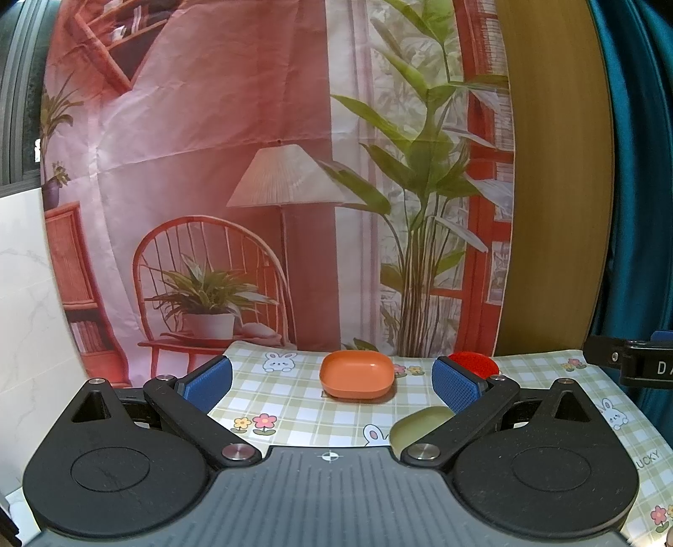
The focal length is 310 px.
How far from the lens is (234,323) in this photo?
2.553ft

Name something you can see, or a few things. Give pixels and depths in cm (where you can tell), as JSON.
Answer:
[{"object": "green plate", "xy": [421, 426], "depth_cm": 47.7}, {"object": "red bowl", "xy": [475, 363]}, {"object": "orange squarish plate", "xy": [356, 375], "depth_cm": 64.6}, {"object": "printed backdrop", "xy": [253, 168], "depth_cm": 60.3}]

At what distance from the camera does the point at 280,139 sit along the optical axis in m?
0.578

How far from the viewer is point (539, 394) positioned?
0.270ft

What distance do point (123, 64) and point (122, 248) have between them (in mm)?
476

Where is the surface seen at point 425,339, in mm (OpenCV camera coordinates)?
(234, 136, 745)

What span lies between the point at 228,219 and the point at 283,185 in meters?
0.142

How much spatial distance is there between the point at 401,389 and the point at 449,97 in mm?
605

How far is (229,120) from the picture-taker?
22.15 inches

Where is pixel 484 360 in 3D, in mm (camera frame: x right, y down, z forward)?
(325, 161, 596)

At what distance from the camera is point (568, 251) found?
24.39 inches

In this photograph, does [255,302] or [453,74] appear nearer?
[453,74]

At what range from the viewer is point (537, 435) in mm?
56

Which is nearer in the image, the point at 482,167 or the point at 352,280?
the point at 482,167

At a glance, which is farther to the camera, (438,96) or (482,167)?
(482,167)

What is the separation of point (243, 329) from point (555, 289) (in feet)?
2.672

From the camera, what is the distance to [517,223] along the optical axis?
626 millimetres

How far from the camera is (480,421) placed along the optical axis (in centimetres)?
7.0
